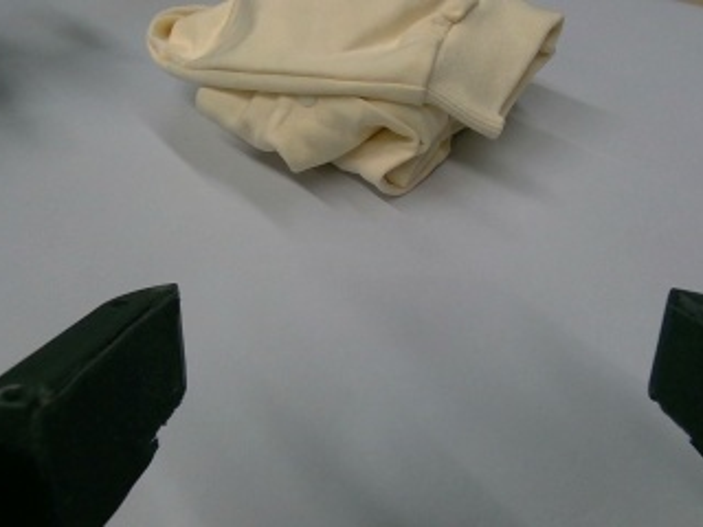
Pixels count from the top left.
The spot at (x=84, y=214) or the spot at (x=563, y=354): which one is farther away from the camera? The spot at (x=84, y=214)
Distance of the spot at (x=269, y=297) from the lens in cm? 18.7 cm
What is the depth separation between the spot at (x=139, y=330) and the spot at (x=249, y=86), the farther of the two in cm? 13.2 cm
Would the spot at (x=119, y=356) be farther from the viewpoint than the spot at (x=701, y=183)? No
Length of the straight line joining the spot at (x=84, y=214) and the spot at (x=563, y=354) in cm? 22.0 cm
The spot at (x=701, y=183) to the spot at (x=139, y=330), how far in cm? 23.6 cm
